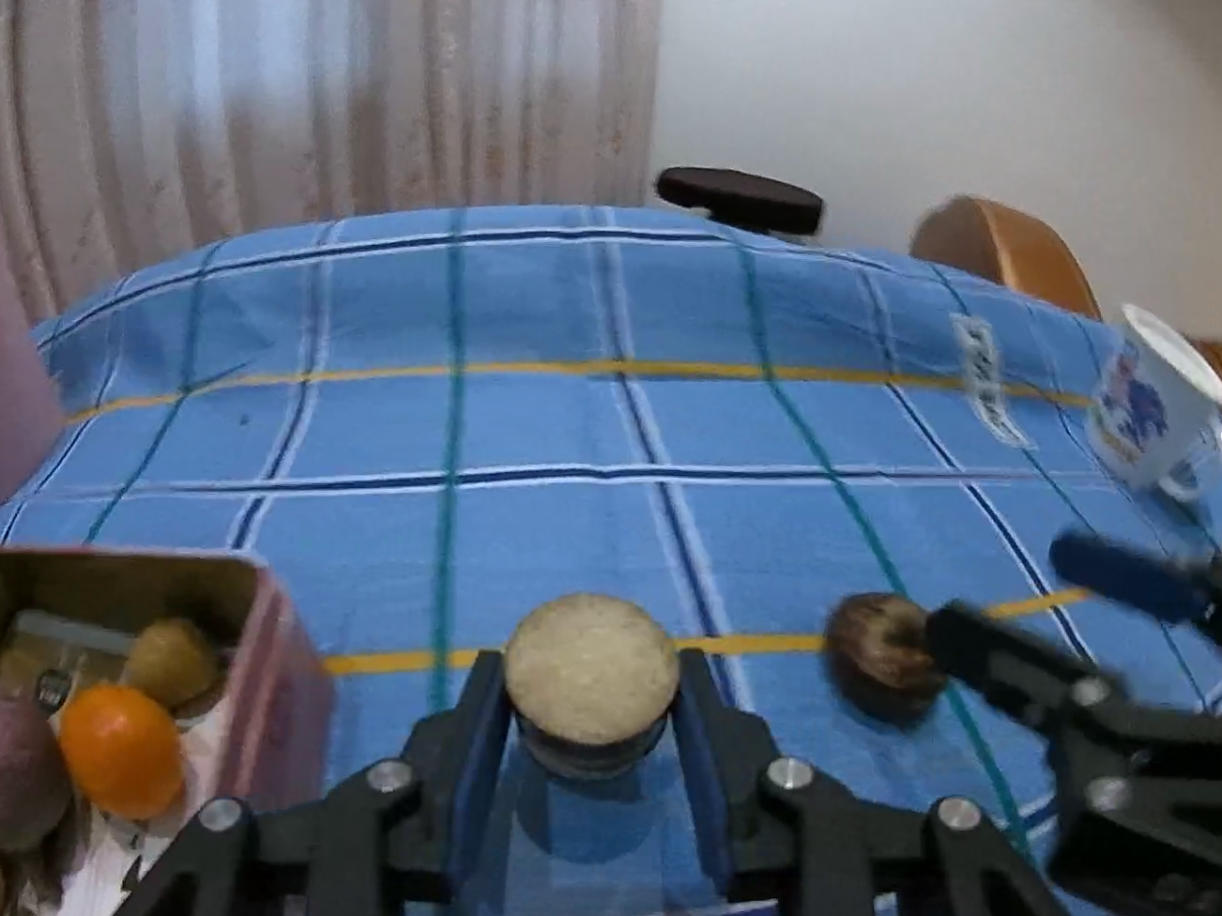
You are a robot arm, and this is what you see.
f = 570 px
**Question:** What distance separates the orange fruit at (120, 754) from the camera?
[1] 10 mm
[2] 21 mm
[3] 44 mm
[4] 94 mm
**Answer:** 4

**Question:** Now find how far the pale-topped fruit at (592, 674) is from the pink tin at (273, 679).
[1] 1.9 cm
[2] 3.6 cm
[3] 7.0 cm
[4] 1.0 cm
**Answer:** 3

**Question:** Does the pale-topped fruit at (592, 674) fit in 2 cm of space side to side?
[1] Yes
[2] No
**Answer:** 2

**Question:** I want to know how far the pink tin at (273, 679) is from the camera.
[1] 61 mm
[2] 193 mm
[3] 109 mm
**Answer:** 3

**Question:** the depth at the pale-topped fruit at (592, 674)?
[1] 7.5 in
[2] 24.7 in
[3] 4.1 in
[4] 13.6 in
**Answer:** 3

